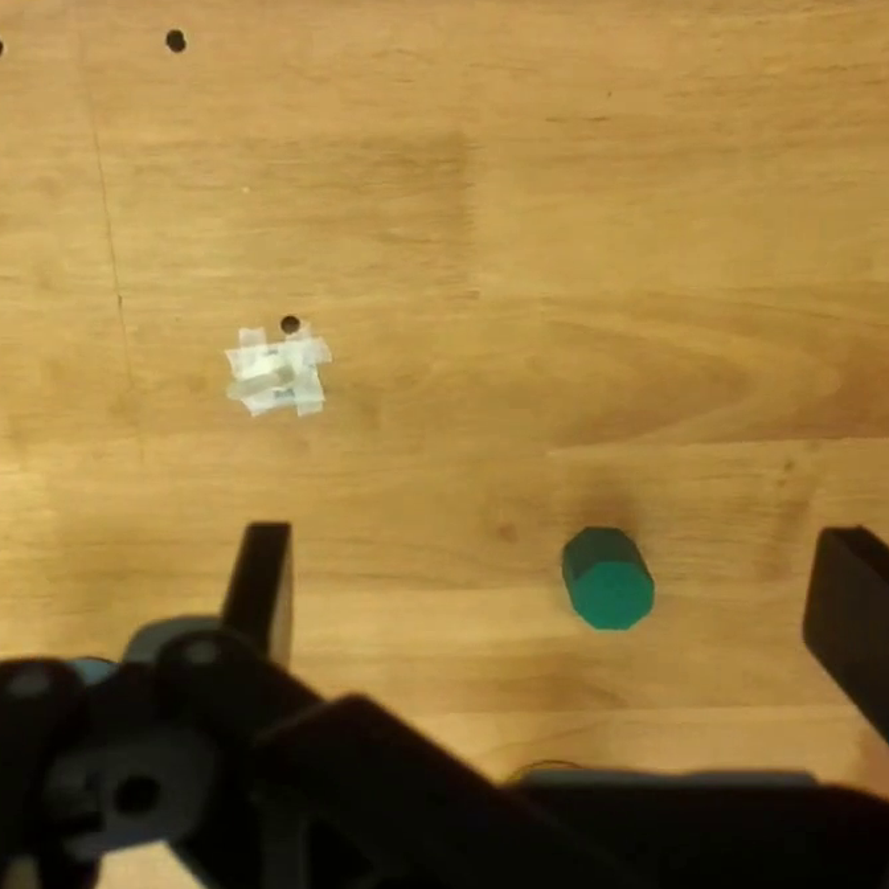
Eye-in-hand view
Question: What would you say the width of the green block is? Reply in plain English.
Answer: 4.0 centimetres or so.

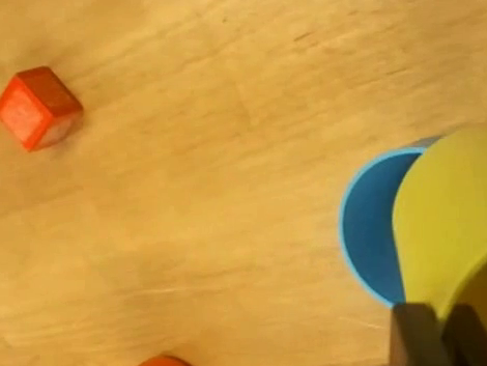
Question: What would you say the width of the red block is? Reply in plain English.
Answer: 4.5 centimetres or so.

